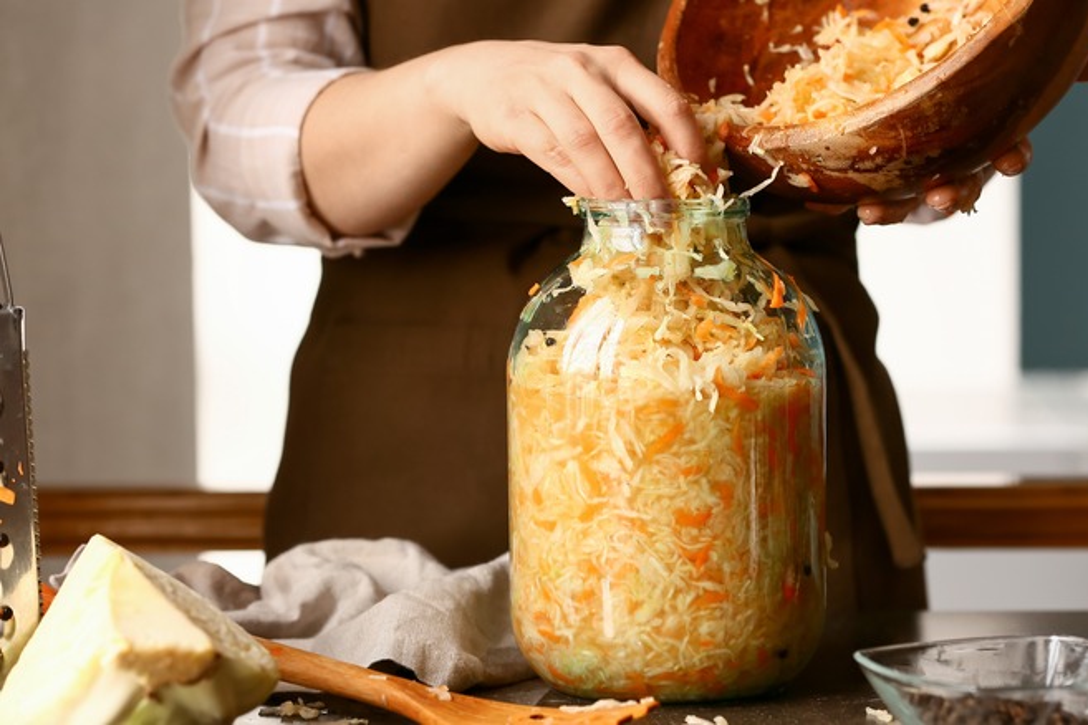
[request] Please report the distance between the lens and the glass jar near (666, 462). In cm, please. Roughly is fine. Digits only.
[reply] 119
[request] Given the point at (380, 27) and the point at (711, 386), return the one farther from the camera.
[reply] point at (380, 27)
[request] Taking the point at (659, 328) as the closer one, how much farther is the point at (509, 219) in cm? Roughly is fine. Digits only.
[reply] 39
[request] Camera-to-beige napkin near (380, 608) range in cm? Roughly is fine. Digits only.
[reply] 129
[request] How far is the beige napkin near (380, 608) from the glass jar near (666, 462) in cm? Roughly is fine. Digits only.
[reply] 19
